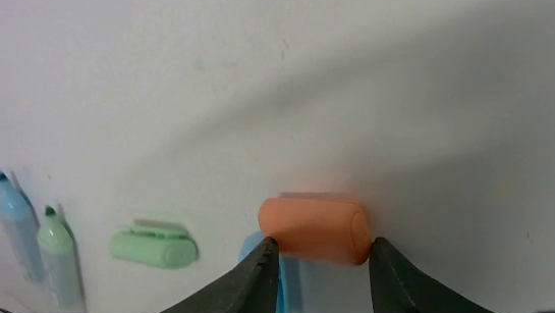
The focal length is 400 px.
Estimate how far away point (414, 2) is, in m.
0.112
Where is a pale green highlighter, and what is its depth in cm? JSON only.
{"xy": [153, 246], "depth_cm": 18.9}
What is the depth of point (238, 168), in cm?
16.7
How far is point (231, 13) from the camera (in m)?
0.141
